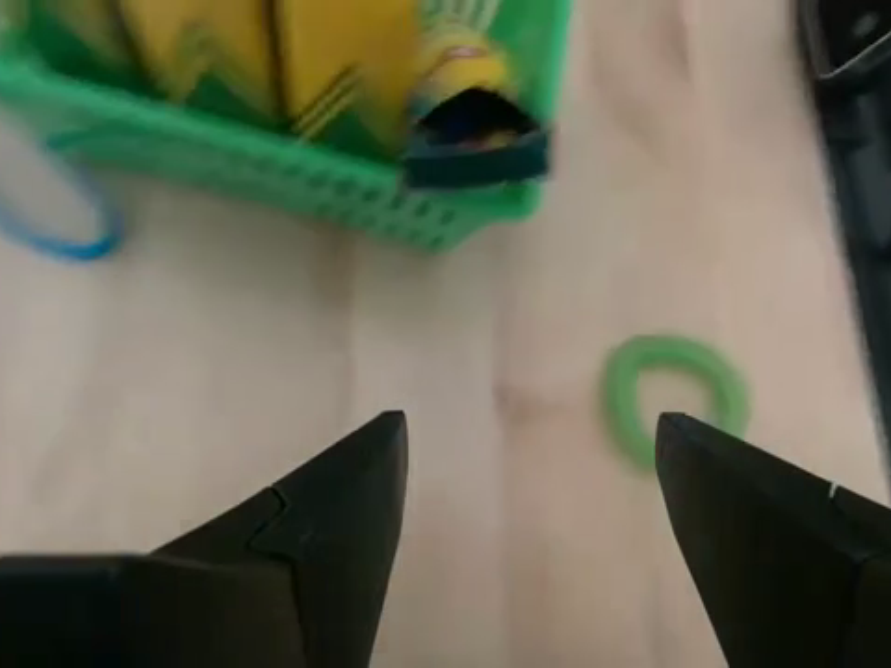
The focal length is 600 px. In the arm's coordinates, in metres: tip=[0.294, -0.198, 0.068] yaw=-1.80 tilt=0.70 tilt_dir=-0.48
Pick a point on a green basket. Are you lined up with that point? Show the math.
Green basket: pixel (145, 136)
Going straight down, the gripper lands at: (461, 484)
Offset right in the image: about -0.091 m
Offset up in the image: about 0.082 m
Image right, in the arm's axes = (cos(yaw), sin(yaw)) = (cos(-1.80), sin(-1.80)) = (-0.227, -0.974)
Image up, in the arm's axes = (-sin(yaw), cos(yaw)) = (0.974, -0.227)
Move = offset right * image right + offset up * image up = -0.091 * (-0.227, -0.974) + 0.082 * (0.974, -0.227) = (0.101, 0.070) m
New position = tip + move = (0.294, -0.198) + (0.101, 0.070) = (0.395, -0.128) m
Distance to move = sqrt(0.101^2 + 0.070^2) = 0.123 m
Lined up (within 0.02 m)? 0.123 >= 0.02, so no
